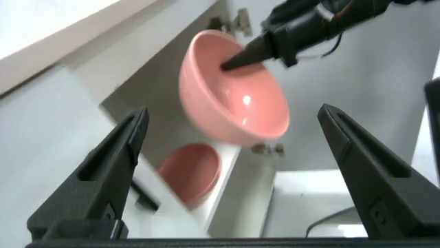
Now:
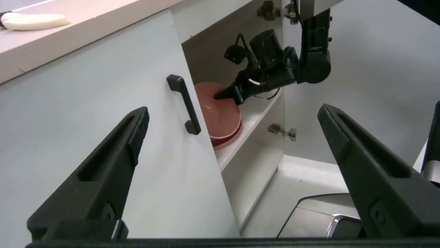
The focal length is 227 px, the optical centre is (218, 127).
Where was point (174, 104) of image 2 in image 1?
hidden
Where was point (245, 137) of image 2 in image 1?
[226, 173]
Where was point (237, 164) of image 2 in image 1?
[230, 195]
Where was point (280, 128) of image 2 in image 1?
[264, 146]
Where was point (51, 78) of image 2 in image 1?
out of view
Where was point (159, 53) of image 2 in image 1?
[61, 127]
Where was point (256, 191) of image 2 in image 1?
[256, 223]
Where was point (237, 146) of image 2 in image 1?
[218, 187]
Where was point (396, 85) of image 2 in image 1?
[376, 77]
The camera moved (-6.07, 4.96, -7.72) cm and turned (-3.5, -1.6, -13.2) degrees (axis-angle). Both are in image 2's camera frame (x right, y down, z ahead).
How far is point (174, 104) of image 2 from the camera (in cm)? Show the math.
In image 1: hidden, so can't triangulate
Estimated depth ≈ 33.8 cm
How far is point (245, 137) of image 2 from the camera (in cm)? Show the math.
In image 1: (226, 173)
Lens distortion: small
Without the rotation = (226, 173) rotated by (3.5, 1.6, 13.2) degrees = (223, 160)
Disparity in y = 160 - 137 = 23 px
Pixels from centre = 160 - 127 = 33 px
Depth = (focal length * move down - pixels from centre * move ahead) / disparity = (227 * 4.96 - 33 * (-7.72)) / 23 = (1125.92 - (-254.76)) / 23 = 1380.68 / 23 = 60.0 cm
